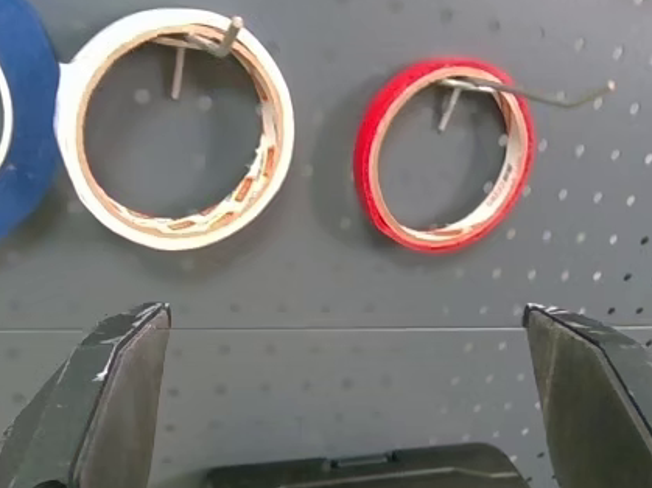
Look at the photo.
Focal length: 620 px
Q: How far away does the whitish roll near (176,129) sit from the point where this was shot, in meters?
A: about 0.25 m
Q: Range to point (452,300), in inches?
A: about 13 in
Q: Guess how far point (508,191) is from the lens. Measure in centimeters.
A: about 31 cm
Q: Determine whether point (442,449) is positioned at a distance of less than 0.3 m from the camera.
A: no
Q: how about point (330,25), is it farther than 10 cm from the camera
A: yes
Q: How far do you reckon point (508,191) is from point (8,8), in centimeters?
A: about 23 cm
